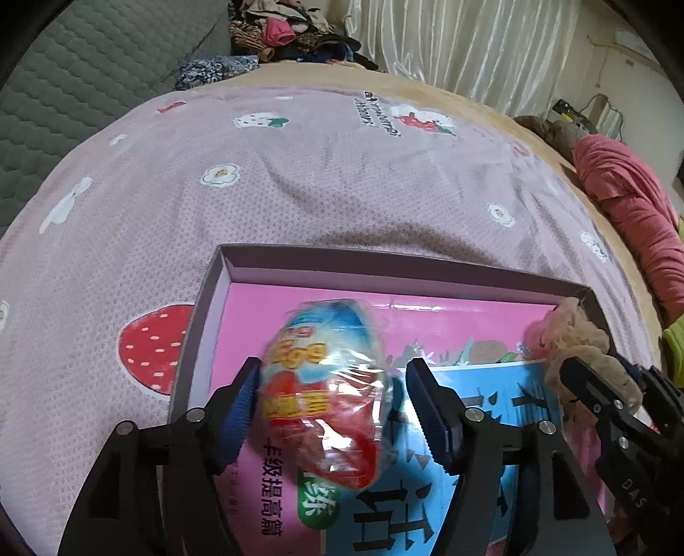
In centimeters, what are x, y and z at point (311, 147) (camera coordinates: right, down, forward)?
(-2.8, -15.1, 24.4)

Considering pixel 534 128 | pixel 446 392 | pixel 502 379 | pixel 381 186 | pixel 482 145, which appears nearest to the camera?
pixel 446 392

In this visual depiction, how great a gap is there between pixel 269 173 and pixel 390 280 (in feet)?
0.47

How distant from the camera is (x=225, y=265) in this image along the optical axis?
0.447ft

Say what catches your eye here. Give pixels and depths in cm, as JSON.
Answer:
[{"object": "shallow purple-grey box", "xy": [385, 265], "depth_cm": 14.9}, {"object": "pink strawberry-print sheet", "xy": [299, 193], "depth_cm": 19.4}, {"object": "blue book", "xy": [492, 406], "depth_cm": 12.6}, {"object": "plastic-wrapped toy egg", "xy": [329, 385], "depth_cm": 9.1}, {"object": "pink book", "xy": [428, 317], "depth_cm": 15.5}]

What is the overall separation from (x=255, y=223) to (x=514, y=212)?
266 mm

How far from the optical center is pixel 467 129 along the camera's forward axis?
0.42 metres

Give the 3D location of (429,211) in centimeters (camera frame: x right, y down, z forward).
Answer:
(7.6, -6.7, 20.3)

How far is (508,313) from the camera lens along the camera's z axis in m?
0.17

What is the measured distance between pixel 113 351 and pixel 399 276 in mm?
179

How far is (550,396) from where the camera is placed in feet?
0.43

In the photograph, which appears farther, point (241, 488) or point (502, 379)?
point (502, 379)

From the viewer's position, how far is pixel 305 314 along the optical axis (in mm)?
110

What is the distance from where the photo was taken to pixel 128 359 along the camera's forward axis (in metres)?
0.11

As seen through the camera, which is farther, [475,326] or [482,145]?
[482,145]

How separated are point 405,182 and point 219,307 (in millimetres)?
193

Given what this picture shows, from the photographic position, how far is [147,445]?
5.7cm

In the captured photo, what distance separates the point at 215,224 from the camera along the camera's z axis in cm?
17.0
